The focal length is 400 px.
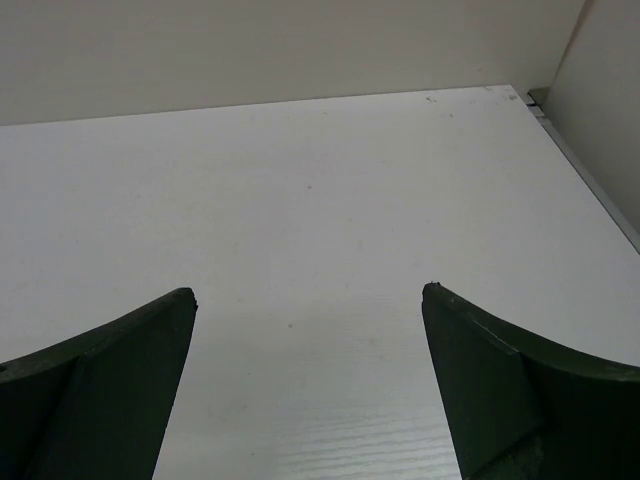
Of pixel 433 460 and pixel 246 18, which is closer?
pixel 433 460

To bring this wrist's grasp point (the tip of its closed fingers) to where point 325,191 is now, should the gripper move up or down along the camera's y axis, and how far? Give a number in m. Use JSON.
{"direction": "up", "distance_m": 0.070}

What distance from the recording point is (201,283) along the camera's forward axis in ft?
1.055

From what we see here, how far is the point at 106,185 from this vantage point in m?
0.411

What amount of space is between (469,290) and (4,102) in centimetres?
57.5

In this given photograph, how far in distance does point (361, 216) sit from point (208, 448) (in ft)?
0.725

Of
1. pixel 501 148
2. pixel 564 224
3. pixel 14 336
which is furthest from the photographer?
pixel 501 148

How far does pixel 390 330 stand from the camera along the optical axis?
0.937ft

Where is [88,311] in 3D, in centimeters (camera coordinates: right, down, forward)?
(-18.4, 5.4, 30.9)

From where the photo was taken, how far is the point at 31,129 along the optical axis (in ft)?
1.619

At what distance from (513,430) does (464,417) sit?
0.096 feet

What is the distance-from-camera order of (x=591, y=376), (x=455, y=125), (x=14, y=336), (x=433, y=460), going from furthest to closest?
1. (x=455, y=125)
2. (x=14, y=336)
3. (x=433, y=460)
4. (x=591, y=376)

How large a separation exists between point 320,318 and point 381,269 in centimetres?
6.6

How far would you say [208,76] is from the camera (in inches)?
18.63

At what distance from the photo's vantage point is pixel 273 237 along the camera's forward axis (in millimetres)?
350

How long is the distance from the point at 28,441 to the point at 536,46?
1.879 feet

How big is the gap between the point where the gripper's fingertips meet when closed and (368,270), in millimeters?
178

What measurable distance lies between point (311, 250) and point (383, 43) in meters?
0.278

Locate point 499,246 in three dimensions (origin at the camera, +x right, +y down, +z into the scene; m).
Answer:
(0.150, 0.003, 0.332)

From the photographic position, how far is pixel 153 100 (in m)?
0.491

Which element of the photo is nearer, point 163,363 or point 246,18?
point 163,363

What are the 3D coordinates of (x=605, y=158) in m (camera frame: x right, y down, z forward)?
(0.310, -0.092, 0.427)

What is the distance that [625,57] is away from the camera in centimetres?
39.5

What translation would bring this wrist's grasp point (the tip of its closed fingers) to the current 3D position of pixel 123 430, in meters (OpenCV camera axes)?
(-0.044, 0.027, -0.053)

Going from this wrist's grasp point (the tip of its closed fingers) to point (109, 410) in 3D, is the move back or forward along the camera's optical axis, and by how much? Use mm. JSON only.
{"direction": "back", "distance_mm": 59}

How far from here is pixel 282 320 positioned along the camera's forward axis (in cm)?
29.5

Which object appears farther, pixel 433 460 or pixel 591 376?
pixel 433 460
